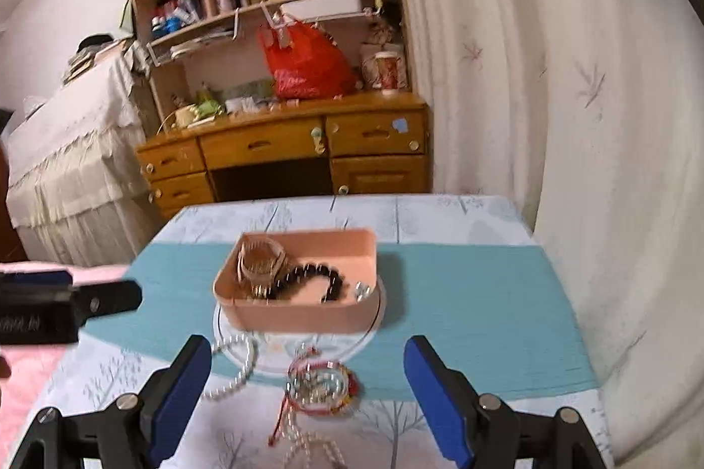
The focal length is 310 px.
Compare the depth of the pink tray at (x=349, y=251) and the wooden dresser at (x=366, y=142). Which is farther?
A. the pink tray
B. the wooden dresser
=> B
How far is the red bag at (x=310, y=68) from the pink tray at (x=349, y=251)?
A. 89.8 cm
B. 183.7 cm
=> A
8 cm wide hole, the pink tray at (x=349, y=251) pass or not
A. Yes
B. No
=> B
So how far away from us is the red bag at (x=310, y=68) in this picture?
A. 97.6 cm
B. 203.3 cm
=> A
